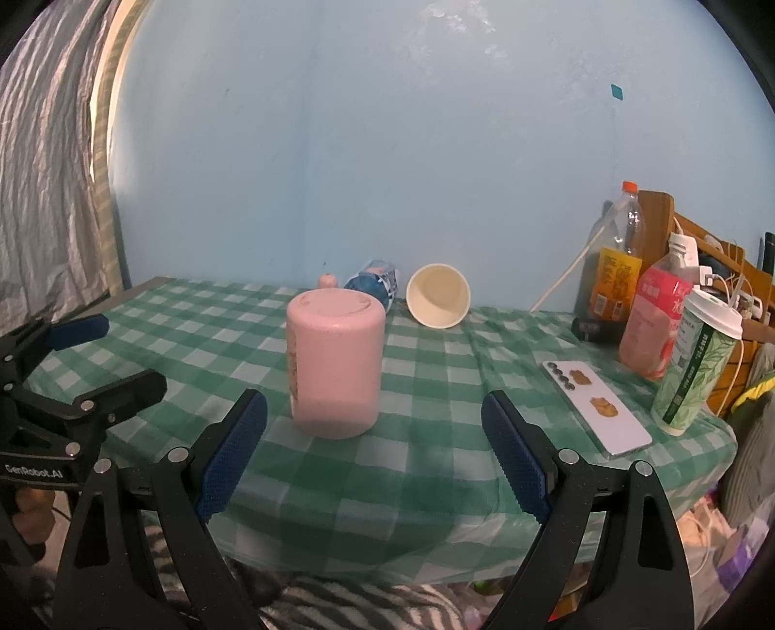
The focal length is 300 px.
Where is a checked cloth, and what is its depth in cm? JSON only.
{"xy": [426, 436], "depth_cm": 21.3}
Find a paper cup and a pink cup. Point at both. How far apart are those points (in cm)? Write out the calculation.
Paper cup: pixel (438, 296), depth ≈ 44.2 cm
Pink cup: pixel (335, 364), depth ≈ 18.4 cm
Offset across the image ≈ 13.3 cm
Depth offset = 44.2 − 18.4 = 25.8 cm
Distance = √(offset across the image² + depth offset²) = √(13.3² + 25.8²) = 29.0 cm
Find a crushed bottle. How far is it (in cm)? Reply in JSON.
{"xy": [375, 284], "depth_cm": 38.5}
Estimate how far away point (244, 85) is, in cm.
39.2
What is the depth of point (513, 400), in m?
0.254
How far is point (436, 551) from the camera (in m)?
0.127
